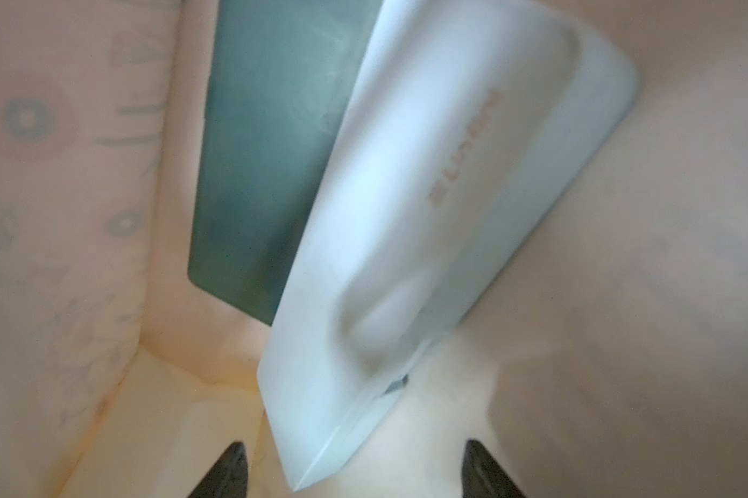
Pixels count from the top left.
[request] To center the pencil case @ x=425, y=211 on the gripper's axis, what sideways and vertical motion is required (m)?
[reply] 0.021 m to the right and 0.054 m up
[request] How far away along the pointing direction is the pencil case @ x=425, y=211 from the gripper fingertips (m)?
[reply] About 0.034 m
